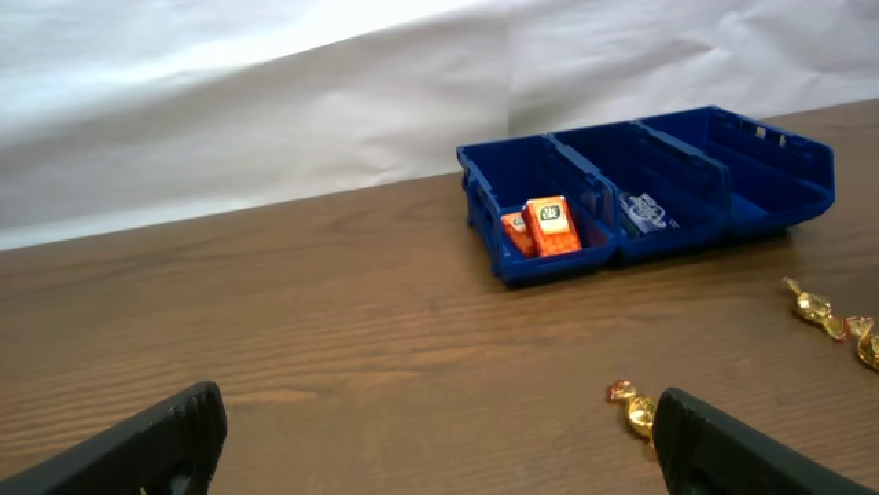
required lateral move for the orange box located at 547,217	right
claw tip to the gold candy located at 813,307 distance	35.7 centimeters
axial distance tip to the orange box located at 547,217	30.1 centimeters
